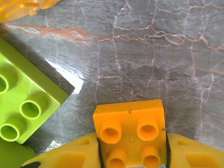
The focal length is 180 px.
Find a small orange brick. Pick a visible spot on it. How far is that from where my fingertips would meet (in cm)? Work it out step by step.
Where the fingertips would meet: at (136, 141), depth ~ 9.3 cm
Small orange brick: at (130, 136), depth ~ 8.2 cm
Forward = object depth - fingertip depth = 8.2 - 9.3 = -1.1 cm
Right of the fingertips ~ -0.3 cm
Down from the fingertips ~ -0.7 cm
Straight-line distance = sqrt(forward**2 + right**2 + down**2) = sqrt((-1.1)**2 + (-0.3)**2 + (-0.7)**2) = 1.3 cm
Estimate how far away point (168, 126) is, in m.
0.091
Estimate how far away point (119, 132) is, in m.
0.078
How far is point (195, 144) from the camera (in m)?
0.077
